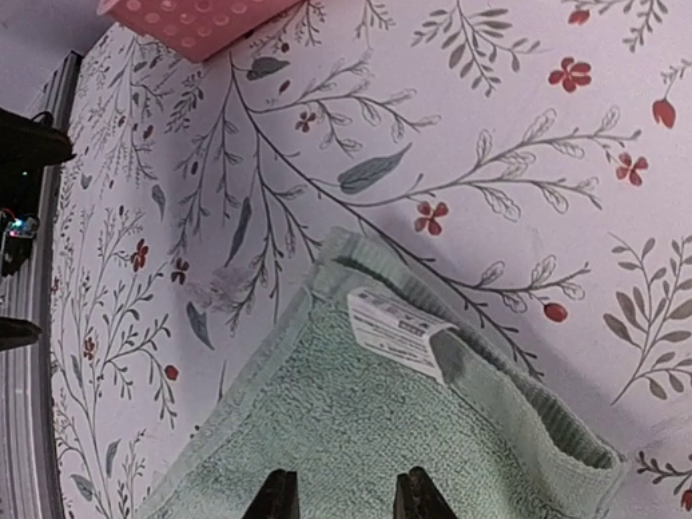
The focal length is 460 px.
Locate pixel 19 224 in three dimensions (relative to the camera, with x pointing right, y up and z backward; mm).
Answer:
(-327, 35, -375)

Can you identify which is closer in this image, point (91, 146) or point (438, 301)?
point (438, 301)

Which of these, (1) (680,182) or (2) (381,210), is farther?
(2) (381,210)

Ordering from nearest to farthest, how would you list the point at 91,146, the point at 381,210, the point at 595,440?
the point at 595,440 → the point at 381,210 → the point at 91,146

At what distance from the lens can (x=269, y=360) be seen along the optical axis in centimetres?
17.5

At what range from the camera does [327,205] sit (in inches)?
7.62

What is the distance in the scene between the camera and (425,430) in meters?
0.135

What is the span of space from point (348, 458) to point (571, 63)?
6.59 inches

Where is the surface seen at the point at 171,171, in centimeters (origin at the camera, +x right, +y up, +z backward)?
(-10.8, 5.4, -26.5)

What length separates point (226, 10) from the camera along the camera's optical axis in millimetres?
241

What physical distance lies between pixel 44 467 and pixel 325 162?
319mm

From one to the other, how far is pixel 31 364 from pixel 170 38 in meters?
0.285

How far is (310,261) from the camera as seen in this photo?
190mm

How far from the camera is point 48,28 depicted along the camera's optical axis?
1.520 ft

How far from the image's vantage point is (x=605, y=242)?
13.1cm

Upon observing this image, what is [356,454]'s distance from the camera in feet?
0.473

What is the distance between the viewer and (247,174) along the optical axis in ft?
0.741

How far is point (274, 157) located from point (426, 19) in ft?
0.330

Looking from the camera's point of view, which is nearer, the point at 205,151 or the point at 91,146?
the point at 205,151

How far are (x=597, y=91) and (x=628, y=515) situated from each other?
144mm

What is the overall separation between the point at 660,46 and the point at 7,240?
533 mm

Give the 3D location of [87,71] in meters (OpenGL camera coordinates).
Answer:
(-0.295, 0.214, -0.432)

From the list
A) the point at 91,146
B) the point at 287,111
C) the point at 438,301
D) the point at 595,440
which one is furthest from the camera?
the point at 91,146
